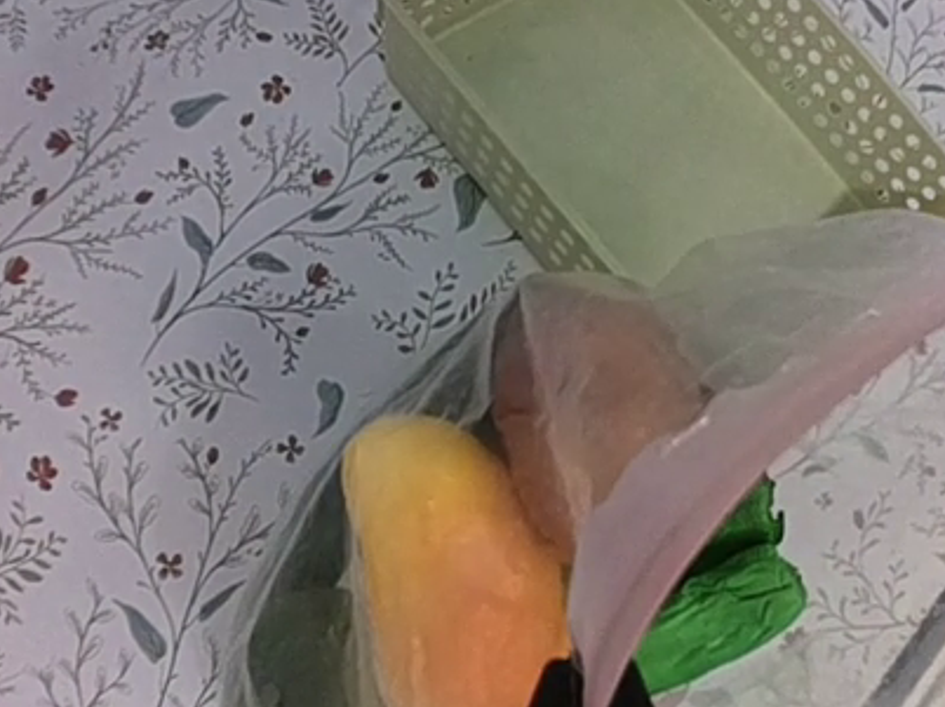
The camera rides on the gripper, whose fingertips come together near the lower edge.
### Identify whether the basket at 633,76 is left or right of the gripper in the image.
right

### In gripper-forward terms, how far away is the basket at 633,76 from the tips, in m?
0.41

